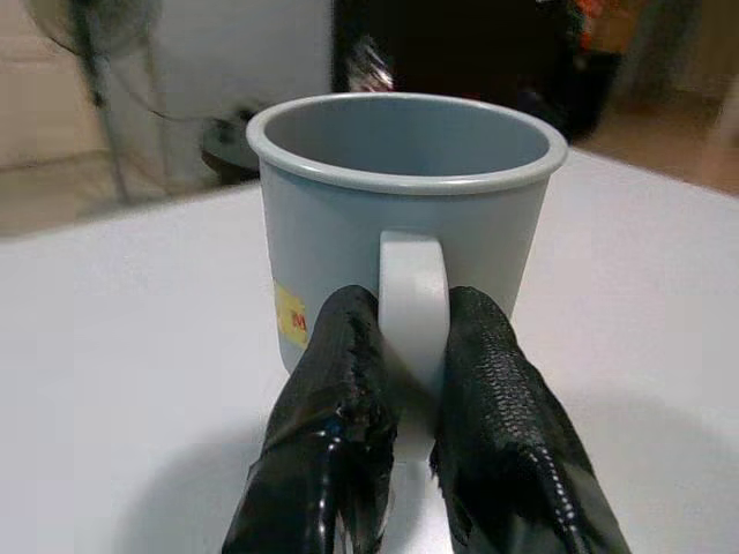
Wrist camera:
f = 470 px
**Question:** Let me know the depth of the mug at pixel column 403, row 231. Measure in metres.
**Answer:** 0.094 metres

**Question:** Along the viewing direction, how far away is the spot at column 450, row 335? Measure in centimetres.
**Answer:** 7.8 centimetres

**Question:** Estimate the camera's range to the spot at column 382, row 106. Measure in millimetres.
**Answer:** 154 millimetres

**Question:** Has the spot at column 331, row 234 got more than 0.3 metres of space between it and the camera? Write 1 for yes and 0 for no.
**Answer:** 0

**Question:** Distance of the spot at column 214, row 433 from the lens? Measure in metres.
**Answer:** 0.204 metres

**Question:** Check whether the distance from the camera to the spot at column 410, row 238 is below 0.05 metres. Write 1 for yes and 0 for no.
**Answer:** 0

